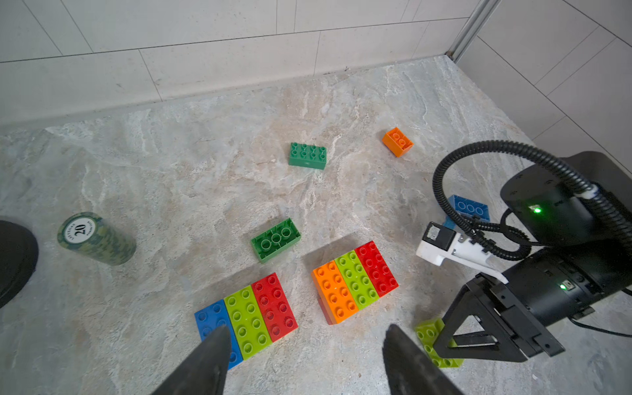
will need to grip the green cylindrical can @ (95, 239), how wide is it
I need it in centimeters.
4.0
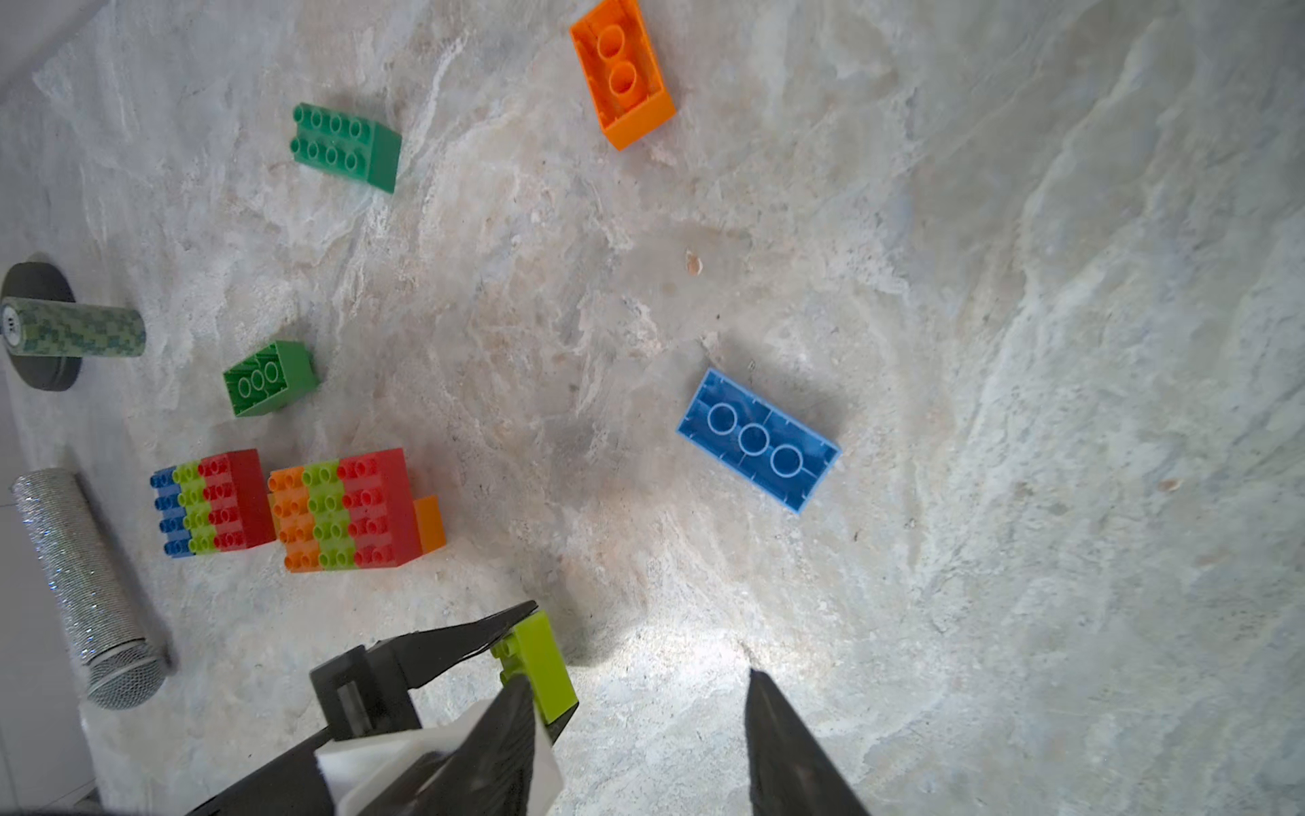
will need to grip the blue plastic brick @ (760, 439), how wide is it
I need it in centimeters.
3.2
